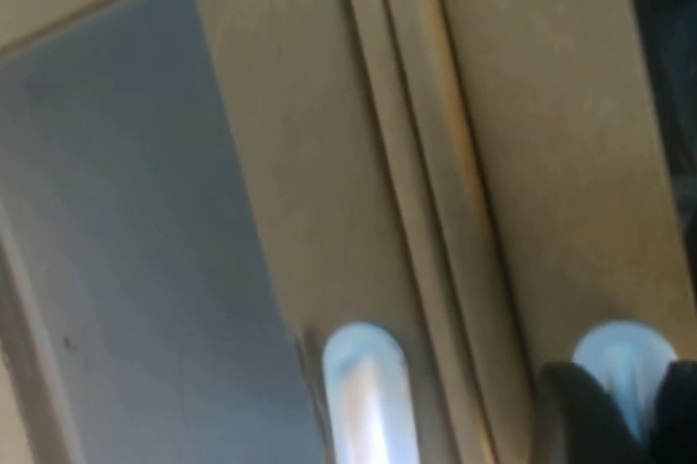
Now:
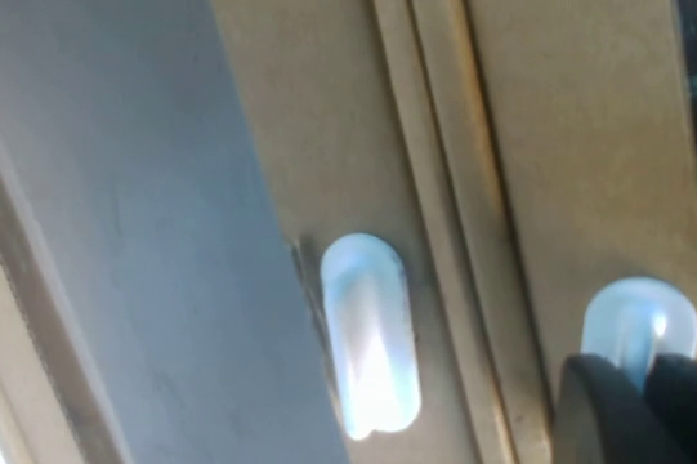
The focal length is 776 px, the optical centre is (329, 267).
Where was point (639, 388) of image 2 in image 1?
on the gripper
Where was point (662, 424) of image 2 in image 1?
on the gripper
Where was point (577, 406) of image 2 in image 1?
on the gripper
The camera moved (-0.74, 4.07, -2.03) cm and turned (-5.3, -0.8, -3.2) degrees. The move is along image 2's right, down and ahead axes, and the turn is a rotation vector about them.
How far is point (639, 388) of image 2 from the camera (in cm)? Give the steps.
Same point in image 1: it moves with the camera, so can't triangulate
Depth by eye ≈ 10.4 cm
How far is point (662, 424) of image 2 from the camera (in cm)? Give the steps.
Same point in image 1: it moves with the camera, so can't triangulate
Depth by eye ≈ 8.0 cm
